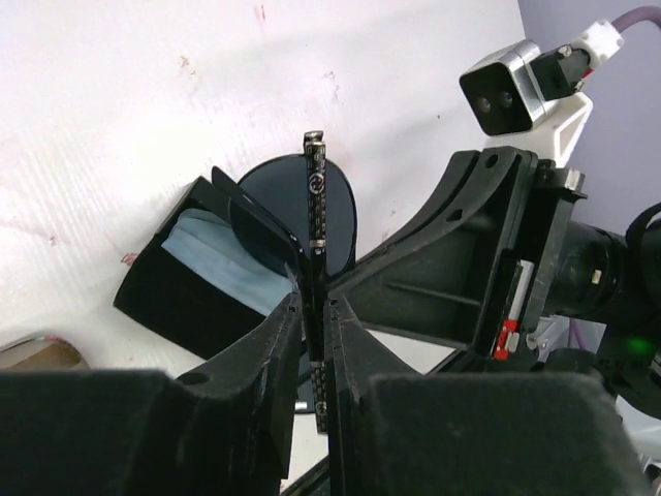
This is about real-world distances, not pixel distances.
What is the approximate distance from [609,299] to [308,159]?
186 millimetres

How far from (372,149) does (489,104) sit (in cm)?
18.3

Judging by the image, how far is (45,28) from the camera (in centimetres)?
25.6

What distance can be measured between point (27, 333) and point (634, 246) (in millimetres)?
362

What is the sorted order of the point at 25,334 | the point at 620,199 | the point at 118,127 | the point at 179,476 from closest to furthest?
the point at 179,476 → the point at 25,334 → the point at 118,127 → the point at 620,199

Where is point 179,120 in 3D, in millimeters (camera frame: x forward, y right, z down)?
(301, -115, -99)

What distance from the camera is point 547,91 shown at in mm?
203

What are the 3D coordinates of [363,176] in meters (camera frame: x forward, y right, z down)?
(0.396, 0.029, -0.075)

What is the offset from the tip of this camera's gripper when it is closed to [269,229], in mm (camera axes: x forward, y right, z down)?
(26, -21, -29)

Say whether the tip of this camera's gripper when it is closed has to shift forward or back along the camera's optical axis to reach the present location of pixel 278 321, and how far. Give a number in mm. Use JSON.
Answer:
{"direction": "back", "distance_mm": 37}

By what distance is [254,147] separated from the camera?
13.17 inches

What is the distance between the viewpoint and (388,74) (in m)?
0.414

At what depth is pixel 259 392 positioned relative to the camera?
68mm

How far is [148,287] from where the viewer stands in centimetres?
27.1

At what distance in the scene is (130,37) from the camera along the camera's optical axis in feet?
0.926

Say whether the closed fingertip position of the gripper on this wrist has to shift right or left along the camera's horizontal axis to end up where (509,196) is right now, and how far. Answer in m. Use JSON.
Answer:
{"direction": "right", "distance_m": 0.090}

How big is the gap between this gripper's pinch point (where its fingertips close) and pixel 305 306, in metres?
0.026

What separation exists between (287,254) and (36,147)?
0.642ft

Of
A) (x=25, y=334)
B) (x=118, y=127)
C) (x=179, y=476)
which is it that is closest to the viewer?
(x=179, y=476)

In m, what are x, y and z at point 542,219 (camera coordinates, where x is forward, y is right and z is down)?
(0.192, 0.100, -0.016)

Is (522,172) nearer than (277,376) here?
No

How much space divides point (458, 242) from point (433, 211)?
2.1 centimetres

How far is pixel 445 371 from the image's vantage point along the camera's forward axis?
459mm

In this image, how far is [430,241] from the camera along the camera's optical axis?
0.191m

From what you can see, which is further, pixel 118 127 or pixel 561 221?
pixel 118 127

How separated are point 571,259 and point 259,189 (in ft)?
0.527
